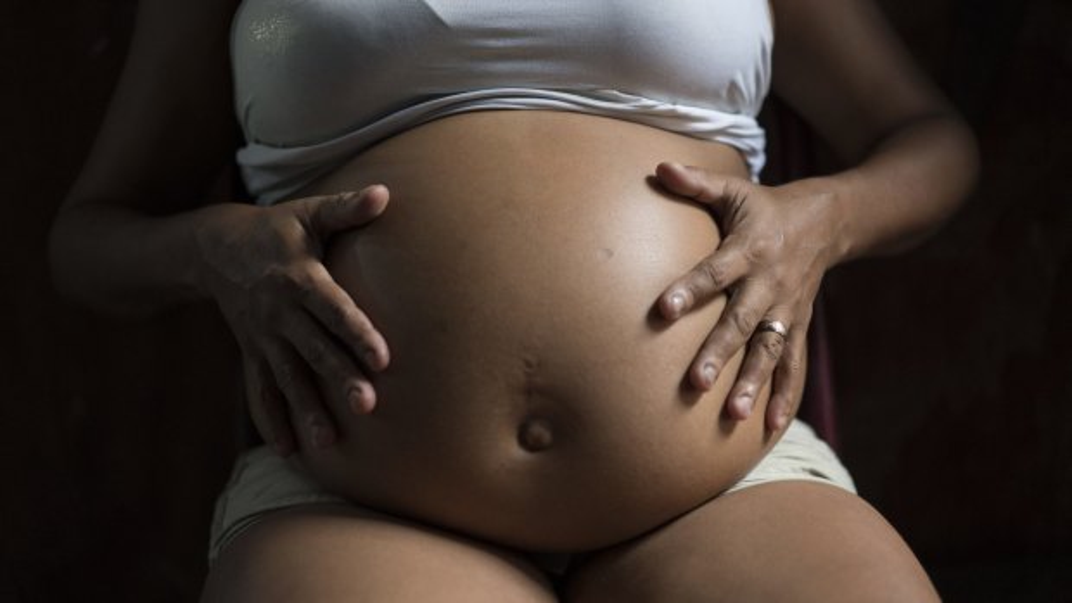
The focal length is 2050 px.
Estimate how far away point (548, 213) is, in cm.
118.7
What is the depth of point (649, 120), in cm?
126.9
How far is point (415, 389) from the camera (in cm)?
115.9
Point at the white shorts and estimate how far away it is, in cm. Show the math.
Location: (298, 488)
Edge pixels: (220, 498), (837, 462)
Span in the image = √((837 − 220)² + (498 − 462)²) = 618 px
Physical span ≈ 38.0 cm
Distance from the camera = focal length × physical span ÷ span in the image = 2050 × 38.0 ÷ 618 = 126.1 cm
